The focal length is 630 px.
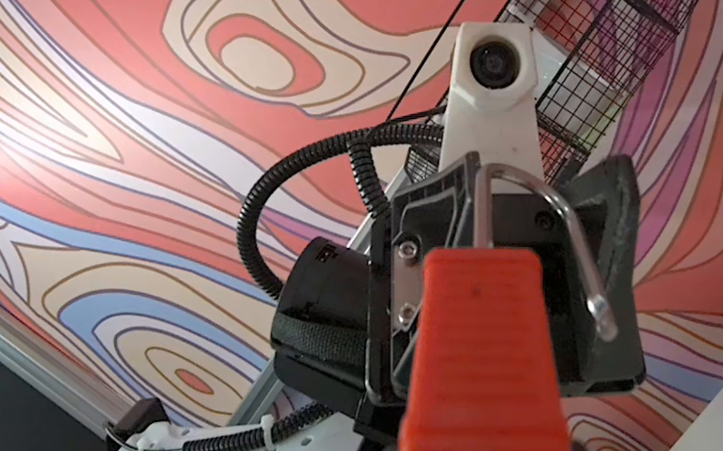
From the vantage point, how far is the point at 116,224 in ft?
2.631

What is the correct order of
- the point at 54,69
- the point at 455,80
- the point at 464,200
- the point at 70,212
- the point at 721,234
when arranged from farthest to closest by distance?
1. the point at 70,212
2. the point at 54,69
3. the point at 721,234
4. the point at 455,80
5. the point at 464,200

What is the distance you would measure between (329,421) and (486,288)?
296mm

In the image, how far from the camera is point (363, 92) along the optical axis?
67.6 centimetres

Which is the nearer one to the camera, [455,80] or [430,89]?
[455,80]

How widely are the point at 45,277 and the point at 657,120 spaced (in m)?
0.731

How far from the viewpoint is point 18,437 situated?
0.930m

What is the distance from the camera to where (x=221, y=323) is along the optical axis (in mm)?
808

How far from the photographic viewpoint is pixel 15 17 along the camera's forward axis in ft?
2.449

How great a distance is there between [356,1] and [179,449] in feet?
1.379

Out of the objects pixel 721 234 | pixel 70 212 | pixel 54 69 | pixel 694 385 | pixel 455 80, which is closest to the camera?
pixel 455 80

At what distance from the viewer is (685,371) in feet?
2.221

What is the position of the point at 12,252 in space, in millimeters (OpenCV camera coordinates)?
(-402, 19, 848)

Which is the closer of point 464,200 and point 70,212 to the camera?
point 464,200

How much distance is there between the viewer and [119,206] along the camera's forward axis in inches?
31.24

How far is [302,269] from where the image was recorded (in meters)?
0.320

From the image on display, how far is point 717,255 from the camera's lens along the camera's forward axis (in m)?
0.630

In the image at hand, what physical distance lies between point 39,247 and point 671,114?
739mm

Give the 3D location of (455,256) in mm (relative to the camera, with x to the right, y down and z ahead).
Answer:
(17, 5, 112)

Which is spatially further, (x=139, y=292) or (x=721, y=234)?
(x=139, y=292)

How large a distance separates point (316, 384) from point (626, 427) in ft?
1.732

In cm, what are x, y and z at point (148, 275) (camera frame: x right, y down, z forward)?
(-24.0, 4.7, 81.3)

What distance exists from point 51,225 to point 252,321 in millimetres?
259
